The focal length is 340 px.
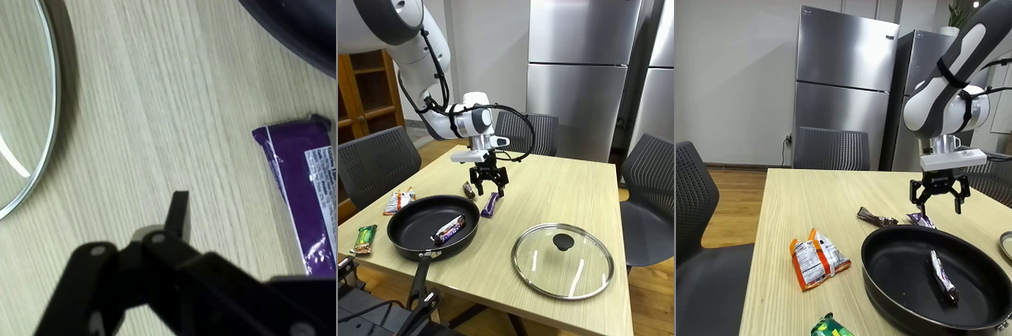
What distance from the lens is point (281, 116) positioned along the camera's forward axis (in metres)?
0.21

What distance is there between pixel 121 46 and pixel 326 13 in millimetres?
136

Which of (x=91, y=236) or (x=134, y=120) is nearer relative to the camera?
(x=134, y=120)

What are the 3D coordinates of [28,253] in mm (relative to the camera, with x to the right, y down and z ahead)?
(-118, 73, 313)

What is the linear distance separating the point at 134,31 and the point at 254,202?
0.470 feet

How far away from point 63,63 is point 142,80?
0.06 meters

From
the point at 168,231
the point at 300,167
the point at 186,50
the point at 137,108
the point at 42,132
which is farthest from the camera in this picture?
the point at 42,132

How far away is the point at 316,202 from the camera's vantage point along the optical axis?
0.625 feet

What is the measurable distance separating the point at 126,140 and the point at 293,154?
0.12m

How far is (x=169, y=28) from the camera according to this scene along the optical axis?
0.755 ft

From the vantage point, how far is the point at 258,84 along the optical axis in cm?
21.5

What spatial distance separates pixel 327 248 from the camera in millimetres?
191

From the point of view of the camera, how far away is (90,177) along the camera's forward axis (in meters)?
0.28

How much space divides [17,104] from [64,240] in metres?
0.11

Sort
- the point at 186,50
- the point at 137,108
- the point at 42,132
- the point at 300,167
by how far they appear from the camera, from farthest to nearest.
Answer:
the point at 42,132 > the point at 137,108 > the point at 186,50 > the point at 300,167

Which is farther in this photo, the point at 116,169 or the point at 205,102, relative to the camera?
the point at 116,169

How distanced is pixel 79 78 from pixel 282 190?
166 millimetres

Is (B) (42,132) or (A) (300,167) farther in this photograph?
(B) (42,132)

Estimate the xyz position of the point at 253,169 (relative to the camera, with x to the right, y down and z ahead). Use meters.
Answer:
(0.058, 0.001, 0.227)

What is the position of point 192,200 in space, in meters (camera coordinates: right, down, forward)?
(0.018, 0.023, 0.248)

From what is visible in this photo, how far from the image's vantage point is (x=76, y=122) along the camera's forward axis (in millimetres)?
270

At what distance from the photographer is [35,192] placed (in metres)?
0.30

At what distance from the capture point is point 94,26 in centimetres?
25.0
